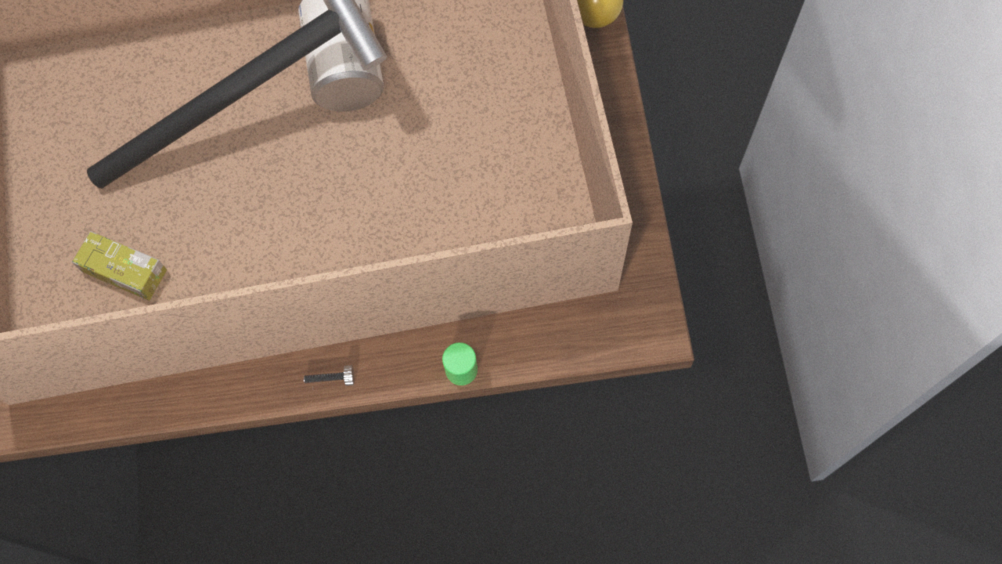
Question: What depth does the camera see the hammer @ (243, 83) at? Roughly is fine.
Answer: About 1109mm from the camera.

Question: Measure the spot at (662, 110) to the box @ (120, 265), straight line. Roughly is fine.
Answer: About 1258mm.

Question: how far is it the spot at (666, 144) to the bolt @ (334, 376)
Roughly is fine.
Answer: It's about 1170mm.

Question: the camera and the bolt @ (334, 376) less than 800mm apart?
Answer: nope

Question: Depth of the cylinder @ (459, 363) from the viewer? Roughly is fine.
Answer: The cylinder @ (459, 363) sits about 1058mm away.

